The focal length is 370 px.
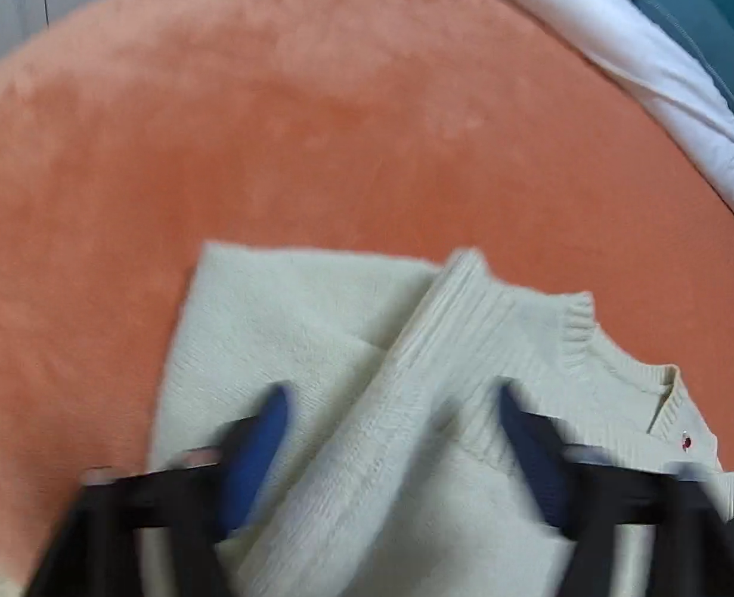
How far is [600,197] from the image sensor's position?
31.7 centimetres

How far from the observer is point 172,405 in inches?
4.85

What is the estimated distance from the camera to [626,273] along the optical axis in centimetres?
28.2

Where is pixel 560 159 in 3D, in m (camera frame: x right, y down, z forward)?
(0.193, -0.139, 0.312)

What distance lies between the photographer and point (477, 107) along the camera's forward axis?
28.7cm

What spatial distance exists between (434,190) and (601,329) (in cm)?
16.3

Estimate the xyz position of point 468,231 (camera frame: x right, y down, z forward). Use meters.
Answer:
(0.062, -0.041, 0.218)

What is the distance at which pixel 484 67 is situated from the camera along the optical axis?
335 mm

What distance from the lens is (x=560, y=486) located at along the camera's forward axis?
6.7cm

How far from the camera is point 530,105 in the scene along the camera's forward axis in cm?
33.7

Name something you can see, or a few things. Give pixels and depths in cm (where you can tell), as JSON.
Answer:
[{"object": "small cream knitted sweater", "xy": [393, 377]}, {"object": "white duvet", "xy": [601, 19], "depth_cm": 52.2}, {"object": "orange plush bed cover", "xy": [272, 108], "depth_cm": 19.8}]

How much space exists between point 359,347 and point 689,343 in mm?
396

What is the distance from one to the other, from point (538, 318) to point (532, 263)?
0.051 m

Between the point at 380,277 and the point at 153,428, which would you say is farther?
the point at 380,277

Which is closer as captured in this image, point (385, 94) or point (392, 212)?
point (392, 212)

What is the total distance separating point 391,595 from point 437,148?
26.2 cm

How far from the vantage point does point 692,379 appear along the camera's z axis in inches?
10.81

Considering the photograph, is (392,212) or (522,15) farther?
(522,15)
